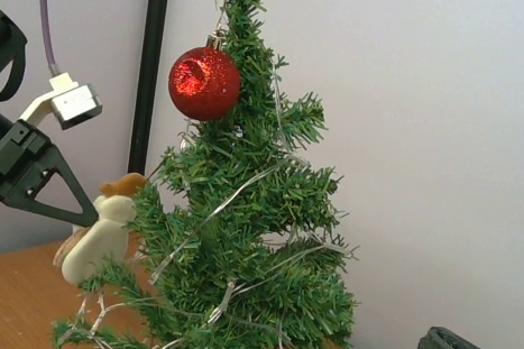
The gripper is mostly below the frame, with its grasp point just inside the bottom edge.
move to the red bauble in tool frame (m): left 0.003, up 0.005, forward 0.211
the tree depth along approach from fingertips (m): 0.186
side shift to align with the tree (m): right 0.028
